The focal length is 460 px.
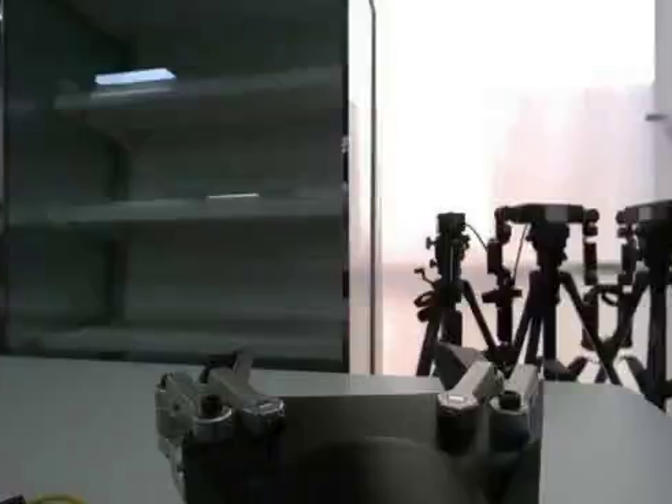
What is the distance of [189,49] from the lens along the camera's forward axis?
1622 millimetres

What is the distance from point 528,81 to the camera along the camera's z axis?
158.8cm

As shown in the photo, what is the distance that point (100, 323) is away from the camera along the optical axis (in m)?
1.502

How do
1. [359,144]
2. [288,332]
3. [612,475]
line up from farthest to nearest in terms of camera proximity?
[288,332]
[359,144]
[612,475]

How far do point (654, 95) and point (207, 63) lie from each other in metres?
1.541

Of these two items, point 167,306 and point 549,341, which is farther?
point 167,306

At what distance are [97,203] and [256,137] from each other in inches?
23.15

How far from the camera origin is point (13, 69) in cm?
124.2

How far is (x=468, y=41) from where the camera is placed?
1.620 meters

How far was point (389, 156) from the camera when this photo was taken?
1.641 meters

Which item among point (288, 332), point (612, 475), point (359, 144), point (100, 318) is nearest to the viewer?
point (612, 475)

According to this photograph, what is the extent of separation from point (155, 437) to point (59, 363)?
39.0cm

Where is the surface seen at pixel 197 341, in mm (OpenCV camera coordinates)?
(-367, 238, 1198)

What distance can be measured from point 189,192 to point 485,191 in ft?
3.431

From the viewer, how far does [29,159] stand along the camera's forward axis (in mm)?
1279

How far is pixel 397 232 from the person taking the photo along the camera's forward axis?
1.620 m

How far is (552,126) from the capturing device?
5.166ft

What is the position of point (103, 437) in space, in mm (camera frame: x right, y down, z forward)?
(-220, 175, 421)

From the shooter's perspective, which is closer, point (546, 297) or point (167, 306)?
point (546, 297)

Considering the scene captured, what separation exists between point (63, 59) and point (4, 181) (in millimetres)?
465

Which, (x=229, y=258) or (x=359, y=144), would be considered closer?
(x=359, y=144)

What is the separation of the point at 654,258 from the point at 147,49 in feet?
5.744

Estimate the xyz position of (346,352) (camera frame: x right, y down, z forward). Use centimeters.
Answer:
(2.4, 22.3, 100.4)
